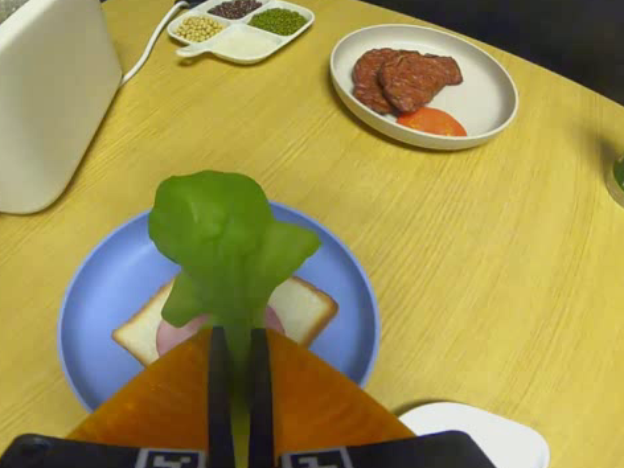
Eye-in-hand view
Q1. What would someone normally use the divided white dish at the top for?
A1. It is normally used to hold small portions of different foods separately.

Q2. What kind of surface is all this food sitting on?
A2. It is sitting on a light, yellowish table with a wood-grain look.

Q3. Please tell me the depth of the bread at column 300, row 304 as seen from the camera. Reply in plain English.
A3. 260 millimetres.

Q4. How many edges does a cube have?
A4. Twelve edges

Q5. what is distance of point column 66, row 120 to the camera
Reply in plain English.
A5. That's 296 millimetres.

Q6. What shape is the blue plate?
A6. The blue plate is round.

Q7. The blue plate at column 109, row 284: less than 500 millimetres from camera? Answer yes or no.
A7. Yes.

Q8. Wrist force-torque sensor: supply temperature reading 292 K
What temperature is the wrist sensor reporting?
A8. The wrist sensor is reporting 292 K.

